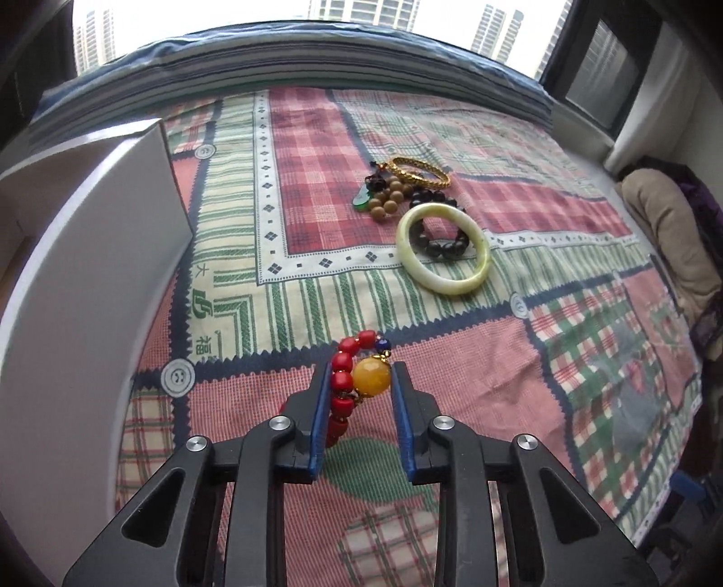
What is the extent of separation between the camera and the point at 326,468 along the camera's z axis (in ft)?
0.409

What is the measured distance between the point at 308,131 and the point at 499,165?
0.854 ft

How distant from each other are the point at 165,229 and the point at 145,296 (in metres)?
0.045

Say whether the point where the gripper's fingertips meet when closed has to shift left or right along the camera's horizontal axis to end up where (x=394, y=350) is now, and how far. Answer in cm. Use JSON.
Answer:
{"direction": "right", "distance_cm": 2.2}

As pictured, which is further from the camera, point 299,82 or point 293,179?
point 299,82

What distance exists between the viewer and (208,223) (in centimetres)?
19.3

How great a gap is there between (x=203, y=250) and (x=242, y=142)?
16.2 centimetres

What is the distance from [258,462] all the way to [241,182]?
9.25 inches

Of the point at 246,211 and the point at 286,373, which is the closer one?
the point at 286,373

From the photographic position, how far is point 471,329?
0.594ft

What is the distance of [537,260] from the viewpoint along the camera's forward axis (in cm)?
23.2

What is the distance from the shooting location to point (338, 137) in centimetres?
28.7

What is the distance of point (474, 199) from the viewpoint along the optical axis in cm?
26.1

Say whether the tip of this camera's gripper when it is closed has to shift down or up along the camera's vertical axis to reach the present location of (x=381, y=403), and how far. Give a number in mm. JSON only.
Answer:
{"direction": "down", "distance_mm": 24}

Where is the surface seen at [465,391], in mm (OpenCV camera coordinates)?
(66, 57, 158)

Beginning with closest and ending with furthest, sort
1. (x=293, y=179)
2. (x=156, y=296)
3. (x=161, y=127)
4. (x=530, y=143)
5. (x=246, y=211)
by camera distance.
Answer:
(x=161, y=127)
(x=156, y=296)
(x=246, y=211)
(x=293, y=179)
(x=530, y=143)

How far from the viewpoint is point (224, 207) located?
204mm

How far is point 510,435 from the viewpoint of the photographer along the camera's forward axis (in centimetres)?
14.5

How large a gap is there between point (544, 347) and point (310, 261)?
0.191m

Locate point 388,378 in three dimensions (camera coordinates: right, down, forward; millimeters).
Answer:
(13, 35, 120)

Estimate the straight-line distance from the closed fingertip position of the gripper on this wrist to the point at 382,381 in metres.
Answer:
0.016

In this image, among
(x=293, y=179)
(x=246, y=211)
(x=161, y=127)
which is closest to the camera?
(x=161, y=127)

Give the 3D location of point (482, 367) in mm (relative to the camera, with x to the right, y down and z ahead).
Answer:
(81, 45, 167)

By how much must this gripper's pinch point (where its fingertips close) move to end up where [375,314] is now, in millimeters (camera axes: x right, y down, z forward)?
(10, -25, 46)

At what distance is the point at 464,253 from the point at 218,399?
20.7cm

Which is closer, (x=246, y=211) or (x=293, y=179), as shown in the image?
(x=246, y=211)

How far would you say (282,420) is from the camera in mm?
79
